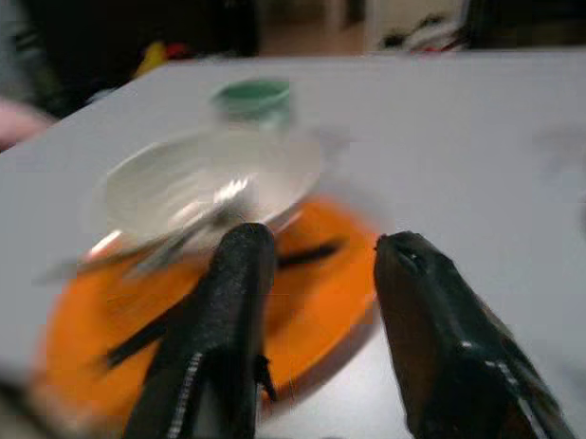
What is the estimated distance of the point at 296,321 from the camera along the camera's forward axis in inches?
9.23

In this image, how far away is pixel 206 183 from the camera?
0.311 metres

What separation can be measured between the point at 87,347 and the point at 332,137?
0.332 meters

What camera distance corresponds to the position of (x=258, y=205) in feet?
0.953

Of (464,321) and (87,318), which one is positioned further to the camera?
(87,318)

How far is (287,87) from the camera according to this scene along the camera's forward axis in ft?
1.184

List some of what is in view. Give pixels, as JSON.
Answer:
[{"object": "fork", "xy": [205, 213]}]

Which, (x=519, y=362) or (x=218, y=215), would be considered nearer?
(x=519, y=362)

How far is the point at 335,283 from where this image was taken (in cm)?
25.2

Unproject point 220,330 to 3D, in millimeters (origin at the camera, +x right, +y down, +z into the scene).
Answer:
(-12, 18, 63)

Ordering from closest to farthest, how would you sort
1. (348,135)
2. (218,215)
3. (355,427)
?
(355,427)
(218,215)
(348,135)

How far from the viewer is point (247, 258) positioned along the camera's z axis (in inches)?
3.02

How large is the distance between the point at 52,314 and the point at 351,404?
0.684 ft

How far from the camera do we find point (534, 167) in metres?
0.360

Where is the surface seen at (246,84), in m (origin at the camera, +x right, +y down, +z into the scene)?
(-0.047, -0.135, 0.387)

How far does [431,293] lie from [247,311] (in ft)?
0.109

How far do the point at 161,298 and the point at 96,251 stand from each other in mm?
79

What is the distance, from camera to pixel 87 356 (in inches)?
8.80
